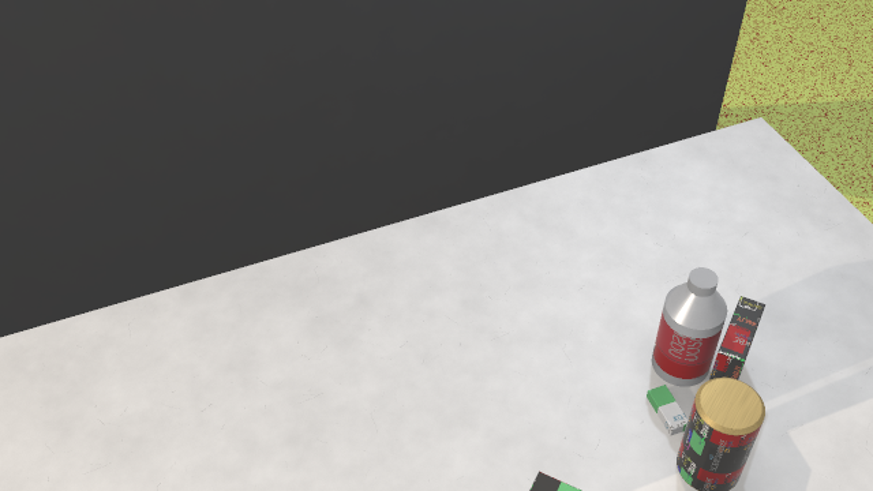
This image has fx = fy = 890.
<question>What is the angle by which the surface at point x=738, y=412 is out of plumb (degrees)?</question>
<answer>~90°</answer>
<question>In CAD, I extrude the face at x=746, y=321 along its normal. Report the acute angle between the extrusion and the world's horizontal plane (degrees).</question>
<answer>~90°</answer>
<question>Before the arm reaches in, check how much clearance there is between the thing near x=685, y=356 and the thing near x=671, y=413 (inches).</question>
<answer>~0.5 inches</answer>
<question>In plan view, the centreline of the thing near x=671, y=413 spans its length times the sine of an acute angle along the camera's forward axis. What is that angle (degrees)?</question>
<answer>~71°</answer>
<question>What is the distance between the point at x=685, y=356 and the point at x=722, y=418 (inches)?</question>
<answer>~5.4 inches</answer>
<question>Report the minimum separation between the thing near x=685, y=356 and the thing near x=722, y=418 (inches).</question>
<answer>~2.8 inches</answer>
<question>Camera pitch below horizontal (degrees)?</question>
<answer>~46°</answer>
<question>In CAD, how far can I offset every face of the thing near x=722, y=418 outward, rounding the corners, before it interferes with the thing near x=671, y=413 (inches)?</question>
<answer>~0.6 inches</answer>
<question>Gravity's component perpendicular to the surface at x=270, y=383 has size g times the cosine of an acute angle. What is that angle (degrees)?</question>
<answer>~0°</answer>
